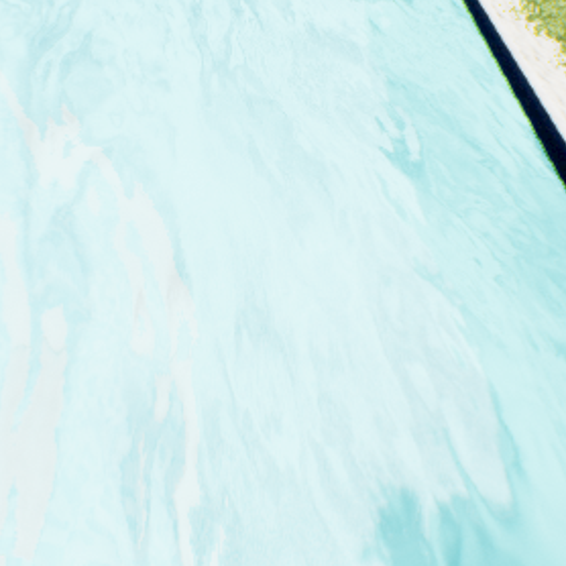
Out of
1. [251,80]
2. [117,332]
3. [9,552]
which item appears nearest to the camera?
[9,552]

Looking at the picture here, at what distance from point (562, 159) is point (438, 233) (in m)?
2.28

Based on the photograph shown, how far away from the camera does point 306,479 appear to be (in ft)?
20.9

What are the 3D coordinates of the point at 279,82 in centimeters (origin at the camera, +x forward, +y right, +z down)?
(1253, -6, -403)

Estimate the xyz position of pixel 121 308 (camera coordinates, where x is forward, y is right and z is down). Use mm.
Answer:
(6184, -1533, 200)

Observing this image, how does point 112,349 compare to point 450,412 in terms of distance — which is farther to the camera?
point 450,412

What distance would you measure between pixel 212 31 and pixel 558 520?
10.2 meters

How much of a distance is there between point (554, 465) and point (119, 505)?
17.2 feet

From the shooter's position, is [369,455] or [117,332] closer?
[117,332]

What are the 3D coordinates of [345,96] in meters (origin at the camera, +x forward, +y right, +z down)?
(13.56, 1.32, -4.02)

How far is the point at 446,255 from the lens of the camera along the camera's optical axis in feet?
34.8

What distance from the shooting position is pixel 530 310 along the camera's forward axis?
9268mm

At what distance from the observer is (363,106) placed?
1361 centimetres

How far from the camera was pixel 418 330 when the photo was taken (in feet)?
28.9

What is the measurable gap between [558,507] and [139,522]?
4.80 metres

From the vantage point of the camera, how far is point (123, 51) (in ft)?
34.2

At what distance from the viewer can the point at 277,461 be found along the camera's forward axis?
6342mm

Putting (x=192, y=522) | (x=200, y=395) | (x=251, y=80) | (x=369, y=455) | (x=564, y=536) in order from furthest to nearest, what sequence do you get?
(x=251, y=80)
(x=564, y=536)
(x=369, y=455)
(x=200, y=395)
(x=192, y=522)

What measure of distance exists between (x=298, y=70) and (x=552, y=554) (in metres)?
9.72

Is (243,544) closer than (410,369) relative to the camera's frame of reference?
Yes

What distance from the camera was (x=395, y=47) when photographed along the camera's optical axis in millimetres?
17454

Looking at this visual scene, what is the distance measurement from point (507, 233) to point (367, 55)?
8043 millimetres

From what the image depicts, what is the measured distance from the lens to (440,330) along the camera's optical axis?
9.04 meters
